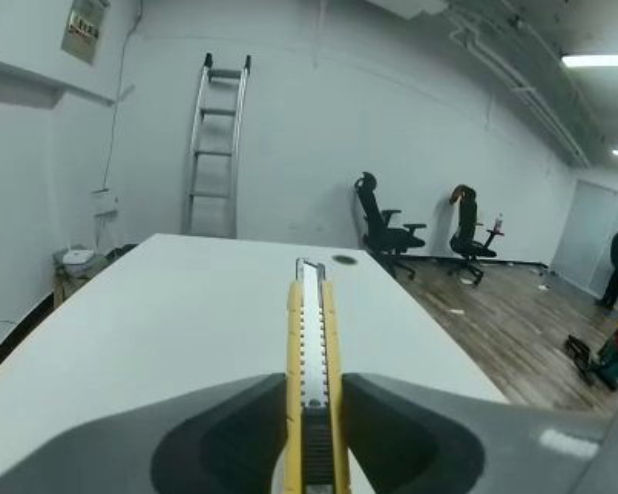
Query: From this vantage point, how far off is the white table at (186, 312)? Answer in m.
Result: 0.33
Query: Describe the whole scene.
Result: A gripper holds a yellow utility knife above a white table in a room with white walls. A metal ladder leans against the far wall, and two black office chairs stand on the wood-look floor to the right. Pipes run along the ceiling, and a light is on at the upper right.
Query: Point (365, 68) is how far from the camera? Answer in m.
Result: 2.07
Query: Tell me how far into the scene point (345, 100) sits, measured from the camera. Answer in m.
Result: 2.14
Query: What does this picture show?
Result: It shows a gripper holding a yellow utility knife over a white table, with a ladder and black office chairs in the background.
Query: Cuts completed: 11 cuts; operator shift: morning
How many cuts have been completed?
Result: 11 cuts
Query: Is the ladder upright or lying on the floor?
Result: The ladder is upright, leaning against the wall.
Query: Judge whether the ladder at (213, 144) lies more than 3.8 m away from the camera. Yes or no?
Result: No
